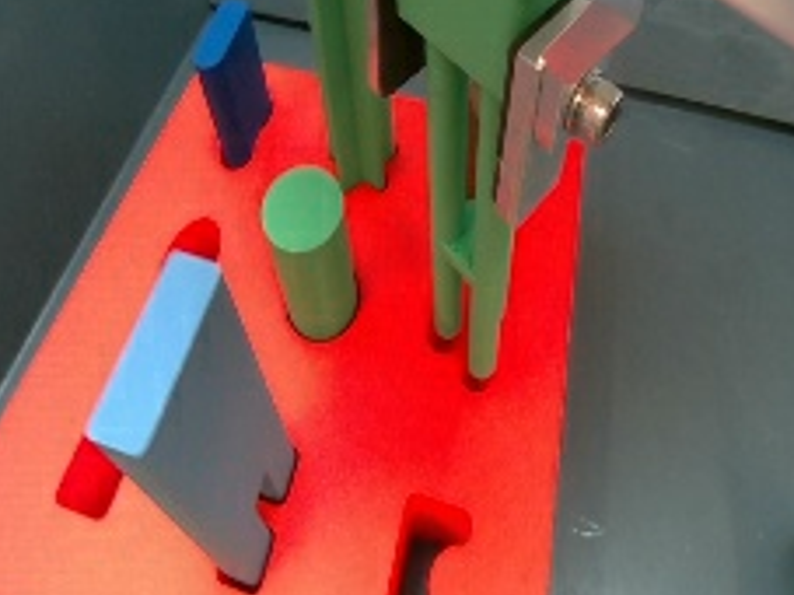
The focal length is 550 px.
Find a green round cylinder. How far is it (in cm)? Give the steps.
Pixel: (306, 222)
Edge pixels: (276, 259), (348, 247)
Size in the image = sqrt((348 - 276)^2 + (259 - 247)^2) = 73 px
Real size ≈ 2.9 cm
Distance from the camera = focal length * real size / size in the image = 550 * 2.9 / 73 = 21.8 cm
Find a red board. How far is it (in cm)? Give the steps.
Pixel: (390, 432)
Edge pixels: (37, 355), (560, 400)
Size in the image = sqrt((560 - 37)^2 + (400 - 355)^2) = 525 px
Real size ≈ 23.1 cm
Distance from the camera = focal length * real size / size in the image = 550 * 23.1 / 525 = 24.2 cm
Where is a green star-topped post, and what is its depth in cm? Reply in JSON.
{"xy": [362, 127], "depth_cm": 26.3}
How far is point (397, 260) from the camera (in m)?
0.265
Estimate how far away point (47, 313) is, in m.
0.308
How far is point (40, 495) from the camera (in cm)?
21.5
